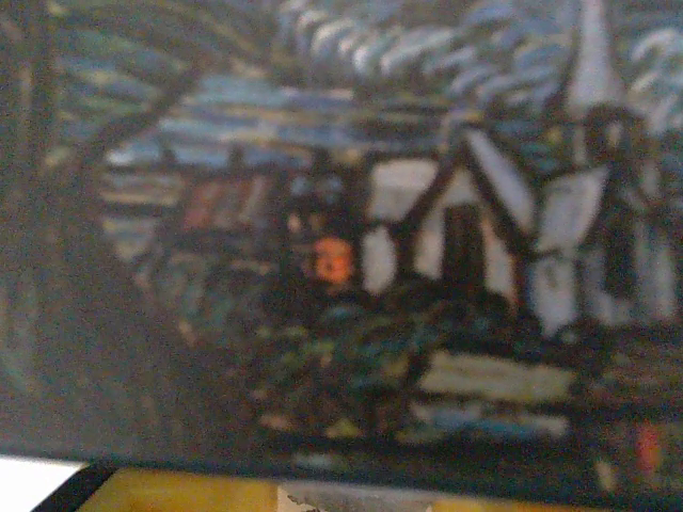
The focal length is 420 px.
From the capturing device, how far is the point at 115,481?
5.9cm

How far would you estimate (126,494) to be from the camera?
0.184 feet

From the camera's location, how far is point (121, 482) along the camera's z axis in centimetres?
5.8
